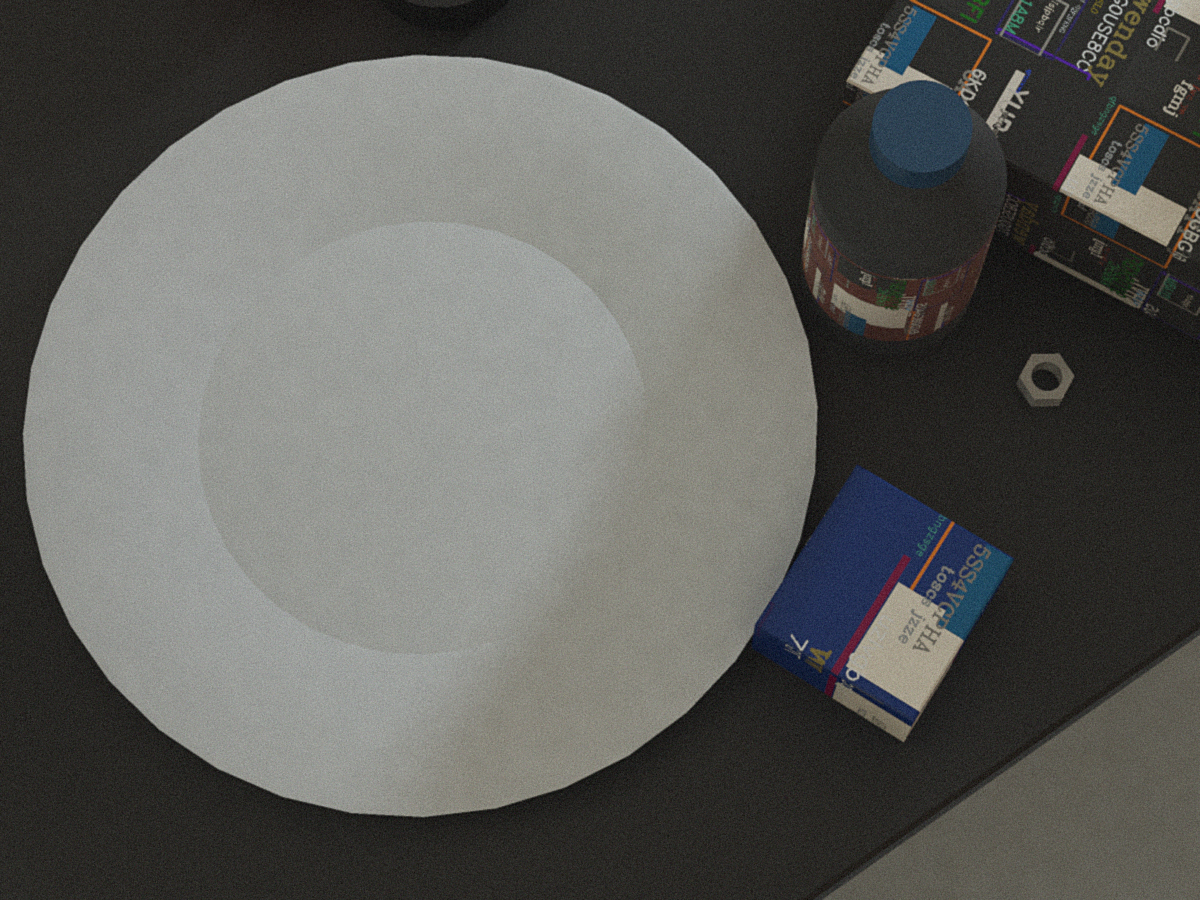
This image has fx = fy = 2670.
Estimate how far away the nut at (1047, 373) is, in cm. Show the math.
Actual span ≈ 2.0 cm
Edge pixels: (1031, 405), (1058, 354)
Span in the image = √((1058 − 1031)² + (405 − 354)²) = 58 px
Depth = focal length × actual span / span in the image = 2670 × 2.0 / 58 = 92.1 cm
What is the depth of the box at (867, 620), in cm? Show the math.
Actual span ≈ 6.9 cm
Edge pixels: (824, 691), (935, 511)
Span in the image = √((935 − 824)² + (691 − 511)²) = 211 px
Depth = focal length × actual span / span in the image = 2670 × 6.9 / 211 = 87.3 cm
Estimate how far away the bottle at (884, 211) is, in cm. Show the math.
Actual span ≈ 5.9 cm
Edge pixels: (811, 187), (988, 246)
Span in the image = √((988 − 811)² + (246 − 187)²) = 187 px
Depth = focal length × actual span / span in the image = 2670 × 5.9 / 187 = 84.2 cm
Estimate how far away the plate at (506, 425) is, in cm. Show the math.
Actual span ≈ 26.4 cm
Edge pixels: (26, 483), (814, 388)
Span in the image = √((814 − 26)² + (483 − 388)²) = 794 px
Depth = focal length × actual span / span in the image = 2670 × 26.4 / 794 = 88.8 cm
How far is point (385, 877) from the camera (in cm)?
86.7
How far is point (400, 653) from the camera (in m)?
0.883
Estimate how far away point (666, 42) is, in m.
0.948
